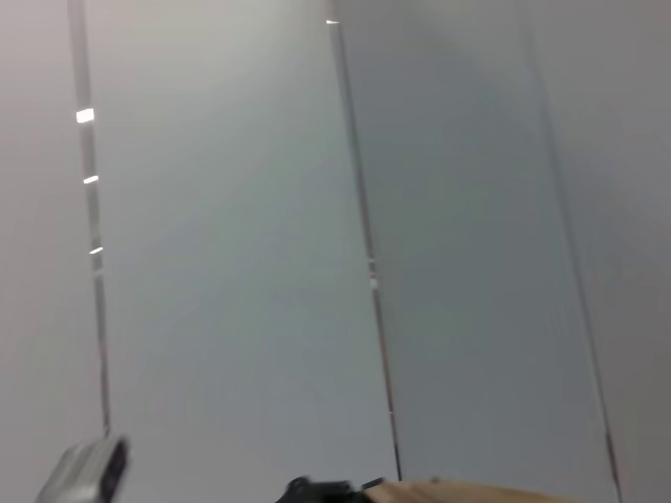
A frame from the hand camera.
Question: Say the depth of the spot at pixel (62,62).
A) 527 mm B) 2637 mm C) 901 mm D) 1542 mm
Answer: C)

Question: Identify whichever of the spot at pixel (397,353) and the spot at pixel (513,213) lies farther from the camera.
A) the spot at pixel (513,213) B) the spot at pixel (397,353)
Answer: B)

Question: Quick one: depth of the spot at pixel (180,218)?
A) 503 mm B) 915 mm
Answer: B)

Question: Say the depth of the spot at pixel (644,247).
A) 171 mm B) 261 mm C) 609 mm D) 399 mm
Answer: C)

Question: Is the spot at pixel (200,178) out past 1400 mm from the camera?
A) Yes B) No
Answer: B)

Question: Determine whether the spot at pixel (375,181) is located at a distance greater than 1900 mm from the camera.
A) No B) Yes
Answer: A)

Question: What distance separates the spot at pixel (375,181) from the spot at pixel (180,218)?
A) 2318 mm B) 312 mm C) 1188 mm D) 608 mm
Answer: B)

